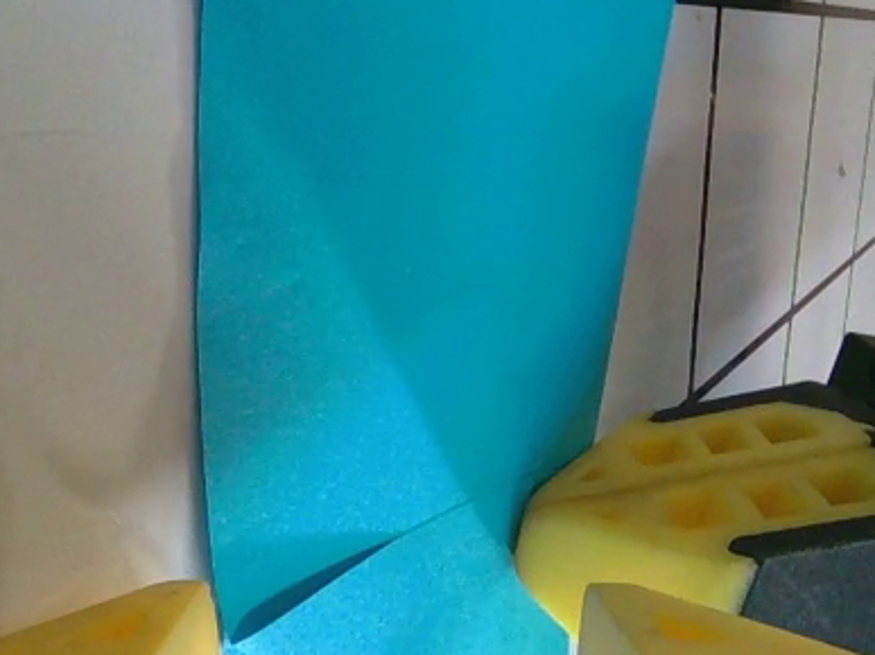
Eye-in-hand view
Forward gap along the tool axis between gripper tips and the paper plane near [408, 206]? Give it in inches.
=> roughly 1.7 in
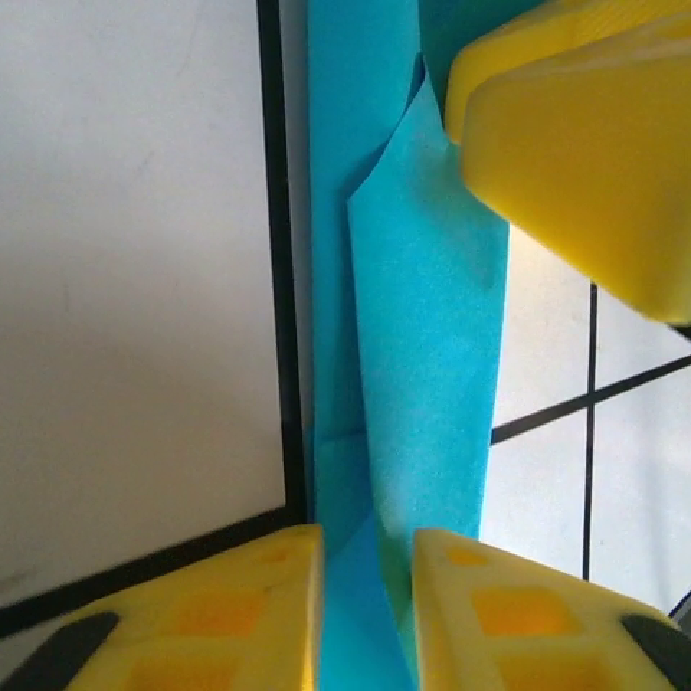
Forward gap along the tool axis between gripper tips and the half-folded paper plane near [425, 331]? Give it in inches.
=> roughly 0.9 in
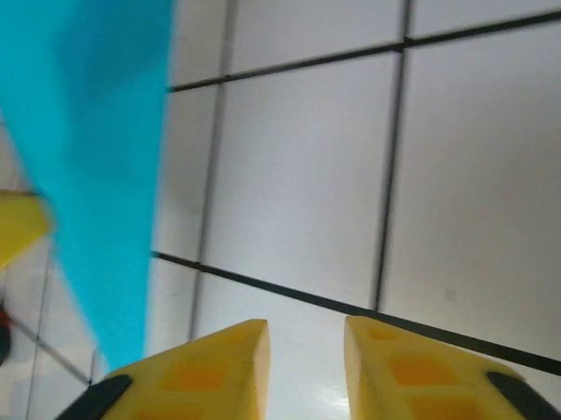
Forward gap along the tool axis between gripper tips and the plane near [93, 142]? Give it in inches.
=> roughly 2.5 in
